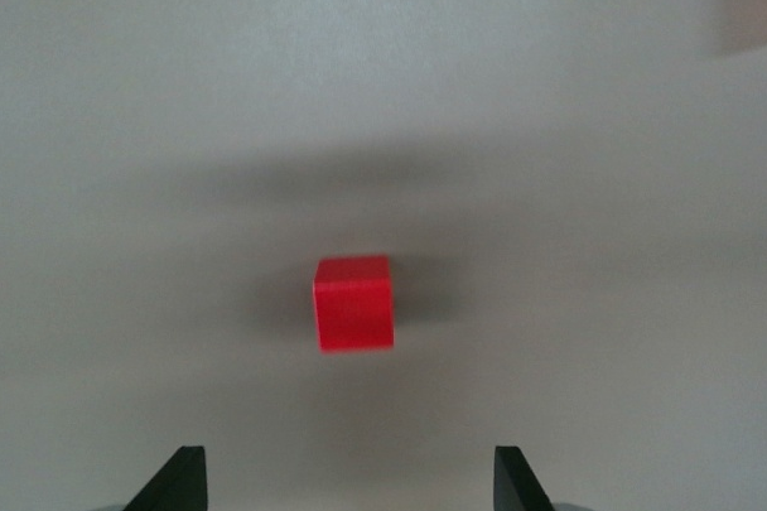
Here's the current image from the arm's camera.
Prompt: To line the hand up with the red block near (351, 285), how far left or right, and how far up or down? Use cm.
Response: left by 0.9 cm; up by 4.2 cm

